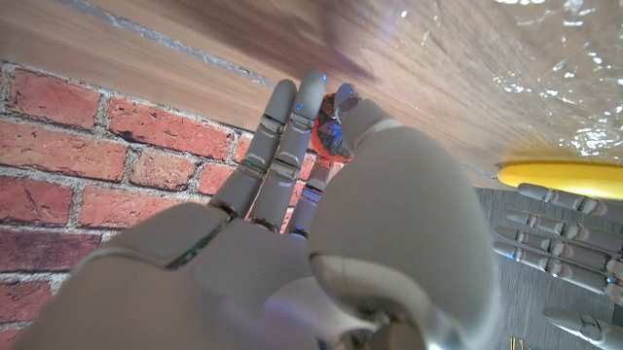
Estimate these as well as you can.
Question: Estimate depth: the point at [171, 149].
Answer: Maybe 394 mm.

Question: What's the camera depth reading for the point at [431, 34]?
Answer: Depth: 110 mm.

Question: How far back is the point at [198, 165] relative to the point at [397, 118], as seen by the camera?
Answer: The point at [198, 165] sits 184 mm further back.

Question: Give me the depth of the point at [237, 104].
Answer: Somewhere near 292 mm.

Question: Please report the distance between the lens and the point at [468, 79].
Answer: Looks like 140 mm.

